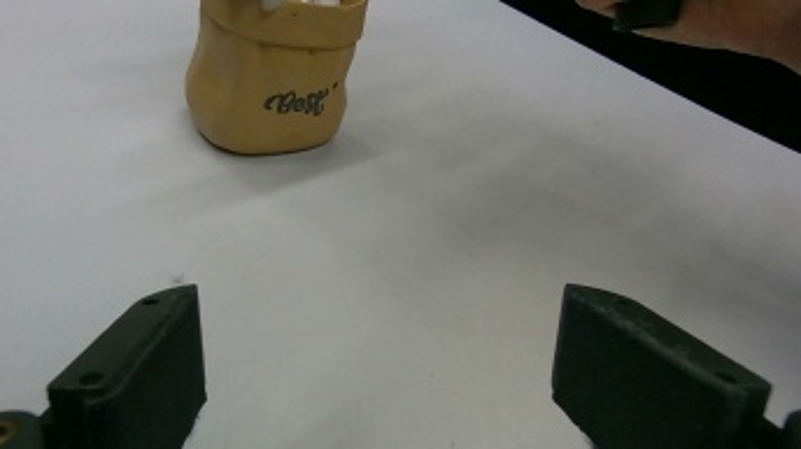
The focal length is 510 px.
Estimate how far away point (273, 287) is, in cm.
20.4
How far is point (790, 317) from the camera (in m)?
0.267
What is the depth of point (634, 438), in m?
0.080
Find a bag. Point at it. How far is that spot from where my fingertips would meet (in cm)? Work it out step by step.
Where the fingertips would meet: pixel (382, 313), depth ≈ 11.4 cm
Bag: pixel (273, 56), depth ≈ 22.4 cm
Ahead = object depth − fingertip depth = 22.4 − 11.4 = 11.0 cm
Right of the fingertips ≈ -3.9 cm
Down from the fingertips ≈ -10.6 cm
Straight-line distance = √(ahead² + right² + down²) = √(11.0² + (-3.9)² + (-10.6)²) = 15.8 cm
